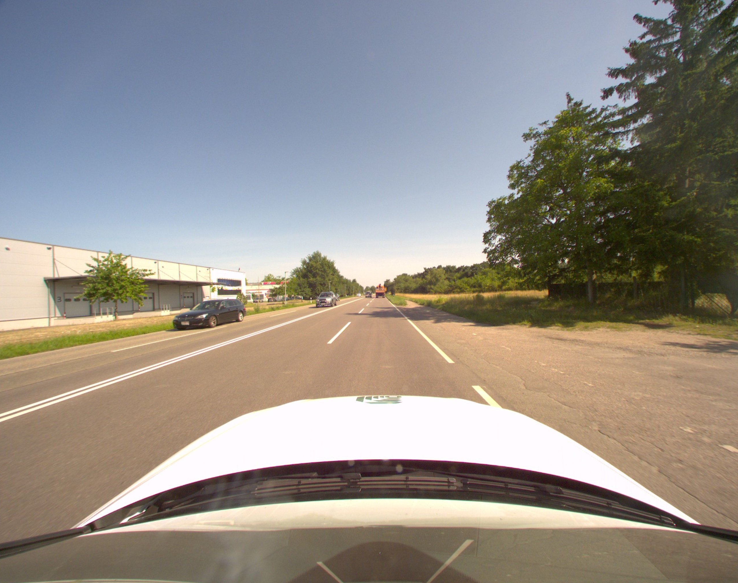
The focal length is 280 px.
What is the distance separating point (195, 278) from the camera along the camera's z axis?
191ft

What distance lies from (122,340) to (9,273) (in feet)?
106

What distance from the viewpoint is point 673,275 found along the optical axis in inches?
518

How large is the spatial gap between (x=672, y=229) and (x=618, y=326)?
6049 millimetres

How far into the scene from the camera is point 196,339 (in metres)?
10.3

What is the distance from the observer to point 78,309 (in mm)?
35931

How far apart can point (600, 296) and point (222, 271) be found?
233 feet

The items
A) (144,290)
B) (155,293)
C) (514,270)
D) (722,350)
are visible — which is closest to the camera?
(722,350)

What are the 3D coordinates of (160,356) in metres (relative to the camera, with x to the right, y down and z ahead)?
(-5.22, 1.62, 7.12)

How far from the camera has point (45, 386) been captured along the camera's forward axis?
200 inches

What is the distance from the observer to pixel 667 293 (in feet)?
42.7

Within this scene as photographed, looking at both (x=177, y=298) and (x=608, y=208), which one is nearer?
(x=608, y=208)

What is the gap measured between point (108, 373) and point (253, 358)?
268 centimetres

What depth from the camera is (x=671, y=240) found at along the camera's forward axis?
37.0ft

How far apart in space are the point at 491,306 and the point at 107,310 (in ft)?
162

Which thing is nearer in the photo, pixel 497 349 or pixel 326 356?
pixel 326 356

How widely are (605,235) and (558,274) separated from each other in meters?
8.48

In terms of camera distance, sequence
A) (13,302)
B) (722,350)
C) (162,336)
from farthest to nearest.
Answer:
(13,302) > (162,336) > (722,350)

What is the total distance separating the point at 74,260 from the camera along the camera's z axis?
1401 inches

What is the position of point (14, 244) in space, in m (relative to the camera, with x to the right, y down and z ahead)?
(-36.77, -4.79, 29.75)

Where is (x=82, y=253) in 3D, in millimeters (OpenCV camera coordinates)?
(-36622, -4878, 36539)

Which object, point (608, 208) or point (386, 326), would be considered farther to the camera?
point (608, 208)

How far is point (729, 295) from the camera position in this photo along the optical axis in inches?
414
